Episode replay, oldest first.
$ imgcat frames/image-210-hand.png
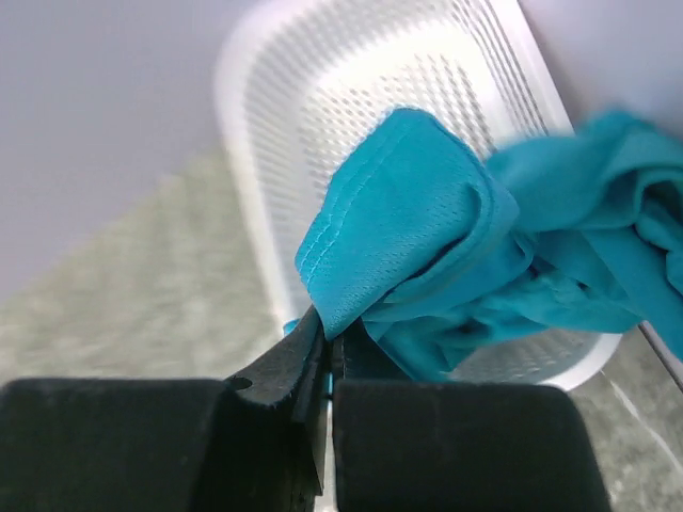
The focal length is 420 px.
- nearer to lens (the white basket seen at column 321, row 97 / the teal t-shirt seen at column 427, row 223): the teal t-shirt
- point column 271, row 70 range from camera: 15 inches
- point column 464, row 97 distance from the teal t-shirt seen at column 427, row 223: 13 inches
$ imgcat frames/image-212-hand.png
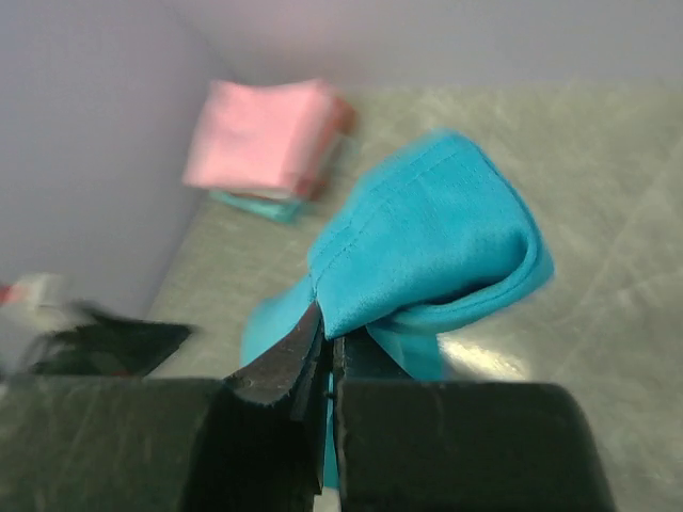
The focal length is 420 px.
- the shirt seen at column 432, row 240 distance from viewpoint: 4 inches
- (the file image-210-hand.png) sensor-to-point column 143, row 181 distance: 19 inches
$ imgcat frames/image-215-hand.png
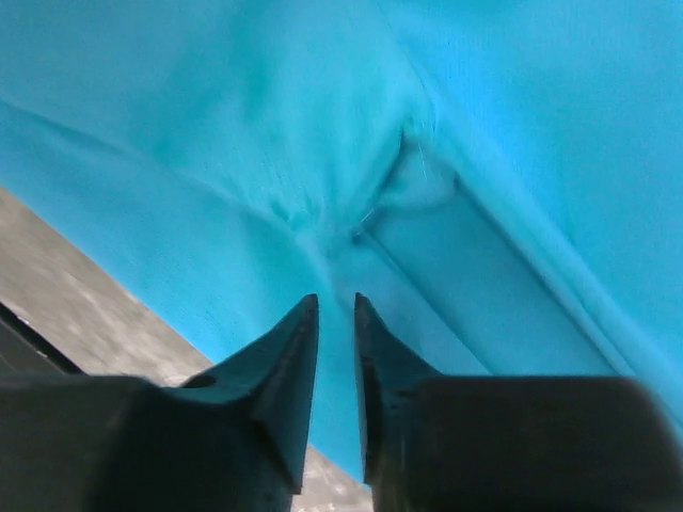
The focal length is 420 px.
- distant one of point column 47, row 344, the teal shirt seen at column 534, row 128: point column 47, row 344
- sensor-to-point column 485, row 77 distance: 6 inches
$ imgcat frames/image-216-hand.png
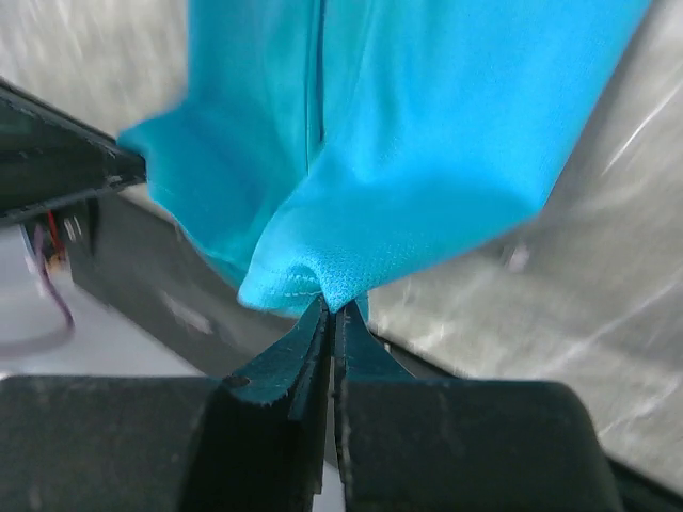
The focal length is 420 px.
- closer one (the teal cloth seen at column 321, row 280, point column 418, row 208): the teal cloth seen at column 321, row 280
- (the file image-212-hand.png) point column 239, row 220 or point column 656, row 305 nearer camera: point column 656, row 305
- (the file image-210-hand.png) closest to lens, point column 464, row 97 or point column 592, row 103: point column 592, row 103
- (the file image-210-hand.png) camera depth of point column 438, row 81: 15 inches
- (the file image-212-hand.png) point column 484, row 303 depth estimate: 4 inches
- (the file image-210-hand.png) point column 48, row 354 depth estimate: 20 inches
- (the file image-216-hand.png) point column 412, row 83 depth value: 7 inches
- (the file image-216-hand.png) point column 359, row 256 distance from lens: 6 inches
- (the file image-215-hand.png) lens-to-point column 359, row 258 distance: 6 inches
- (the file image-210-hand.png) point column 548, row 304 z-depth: 11 inches
